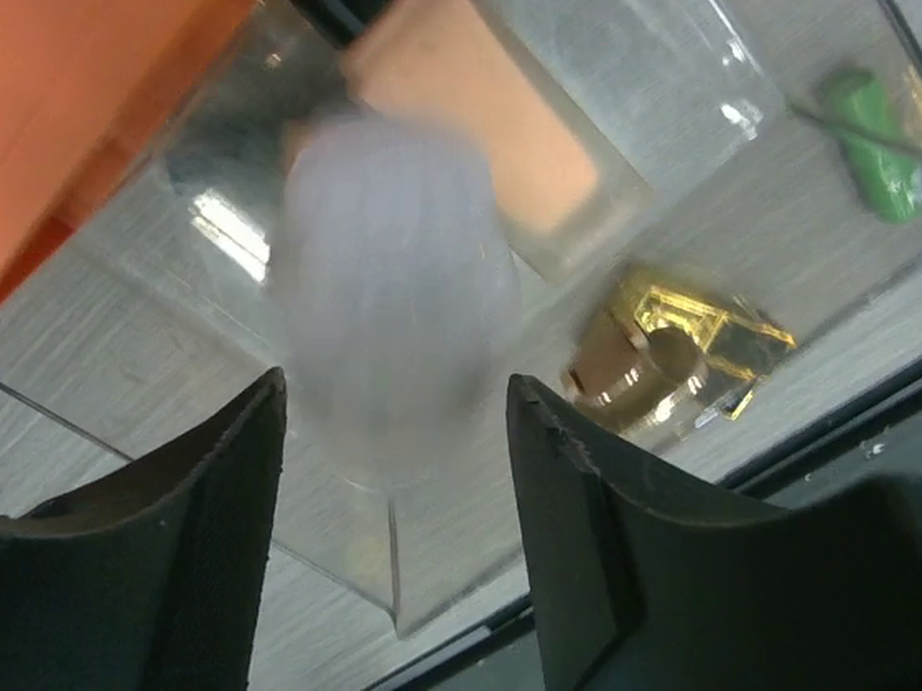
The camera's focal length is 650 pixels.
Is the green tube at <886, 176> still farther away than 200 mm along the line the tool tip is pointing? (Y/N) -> N
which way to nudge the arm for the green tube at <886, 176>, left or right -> right
